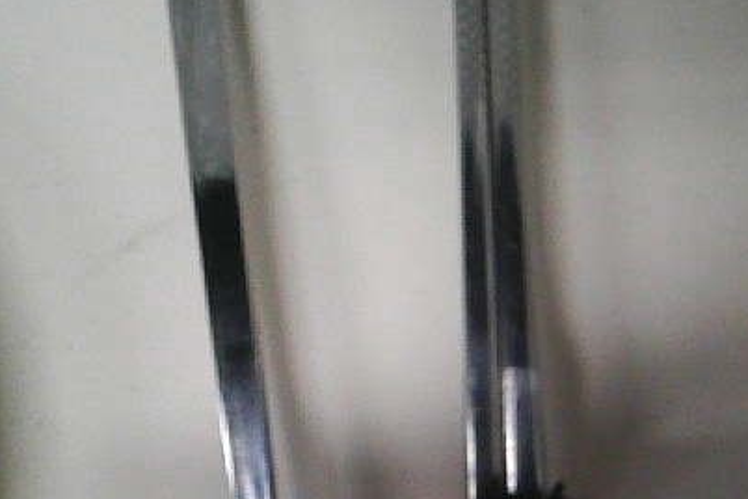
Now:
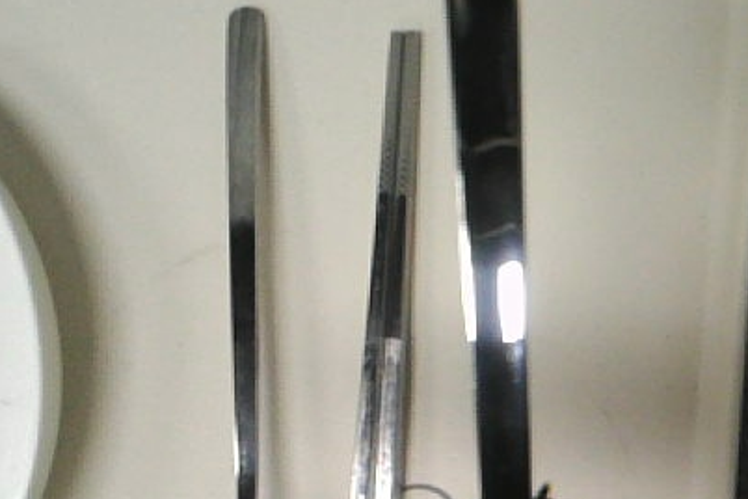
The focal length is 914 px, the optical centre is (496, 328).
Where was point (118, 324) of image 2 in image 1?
[26, 365]
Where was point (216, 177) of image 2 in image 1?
[163, 103]
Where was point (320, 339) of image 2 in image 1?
[368, 364]
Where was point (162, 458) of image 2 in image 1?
out of view
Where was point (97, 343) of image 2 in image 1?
out of view
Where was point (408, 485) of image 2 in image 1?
out of view
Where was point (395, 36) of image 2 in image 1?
out of view
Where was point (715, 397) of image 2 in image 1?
out of view
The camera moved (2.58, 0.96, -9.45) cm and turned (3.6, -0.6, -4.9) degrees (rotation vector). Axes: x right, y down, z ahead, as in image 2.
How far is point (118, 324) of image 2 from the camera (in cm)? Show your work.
Same point in image 1: (26, 365)
Lens distortion: small
Corrected for the turn = (26, 365) rotated by (-3.6, 0.6, 4.9) degrees = (33, 382)
Parallax in x = 33 − 118 = -85 px
Pixels from centre = 33 − 496 = -463 px
Depth = (focal length × move right − pixels from centre × move ahead) ÷ parallax = (914 × 2.58 − (-463) × (-9.45)) ÷ (-85) = (2358.12 − 4375.35) ÷ (-85) = -2017.23 ÷ (-85) = 23.7 cm
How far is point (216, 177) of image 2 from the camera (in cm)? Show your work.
Same point in image 1: (163, 103)
Lens distortion: small
Corrected for the turn = (163, 103) rotated by (-3.6, 0.6, 4.9) degrees = (196, 137)
Parallax in y = 137 − 177 = -40 px
Pixels from centre = 137 − 328 = -191 px
Depth = (focal length × move down − pixels from centre × move ahead) ÷ parallax = (914 × 0.96 − (-191) × (-9.45)) ÷ (-40) = (877.44 − 1804.95) ÷ (-40) = -927.51 ÷ (-40) = 23.2 cm
